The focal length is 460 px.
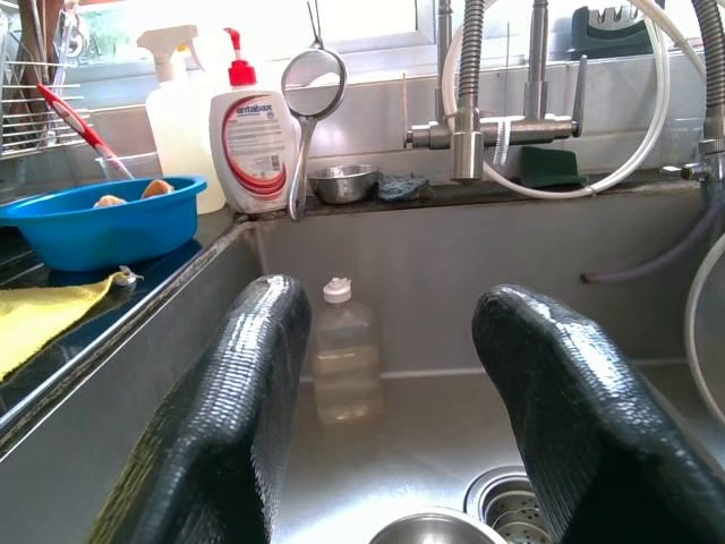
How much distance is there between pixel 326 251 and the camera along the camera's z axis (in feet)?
1.733

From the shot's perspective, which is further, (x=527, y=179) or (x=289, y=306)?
(x=527, y=179)

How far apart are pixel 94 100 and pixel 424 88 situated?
44.8 centimetres

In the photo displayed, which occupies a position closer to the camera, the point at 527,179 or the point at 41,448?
the point at 41,448

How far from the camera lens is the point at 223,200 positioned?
1.749 feet

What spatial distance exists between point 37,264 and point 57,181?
20.4 cm

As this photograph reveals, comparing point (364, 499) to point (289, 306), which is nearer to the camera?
point (289, 306)

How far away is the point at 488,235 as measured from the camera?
51.2cm

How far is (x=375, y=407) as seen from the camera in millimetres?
526

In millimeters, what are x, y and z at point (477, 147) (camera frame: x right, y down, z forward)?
(77, -83, 314)

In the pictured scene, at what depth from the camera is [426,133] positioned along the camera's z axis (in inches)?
19.39

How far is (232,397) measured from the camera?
5.9 centimetres

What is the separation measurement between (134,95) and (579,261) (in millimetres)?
608

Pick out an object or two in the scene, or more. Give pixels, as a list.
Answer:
- small clear plastic bottle [346, 360]

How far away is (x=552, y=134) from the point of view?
48.6cm

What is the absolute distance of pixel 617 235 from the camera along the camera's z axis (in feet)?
1.651

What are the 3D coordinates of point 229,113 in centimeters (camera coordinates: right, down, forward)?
(-14.6, -16.3, 48.3)

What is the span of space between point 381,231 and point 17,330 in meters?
0.344
